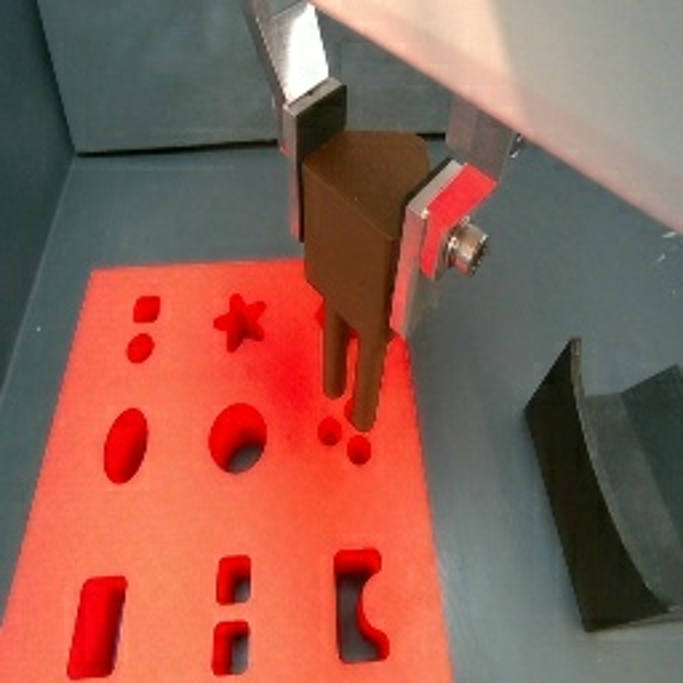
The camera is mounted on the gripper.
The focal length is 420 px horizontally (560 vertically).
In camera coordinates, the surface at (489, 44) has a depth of 6.9 cm.
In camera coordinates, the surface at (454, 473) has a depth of 30.4 cm.
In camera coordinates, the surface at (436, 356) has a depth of 34.6 cm.
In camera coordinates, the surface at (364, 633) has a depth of 24.6 cm.
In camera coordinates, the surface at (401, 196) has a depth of 12.6 cm.
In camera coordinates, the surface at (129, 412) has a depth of 26.8 cm.
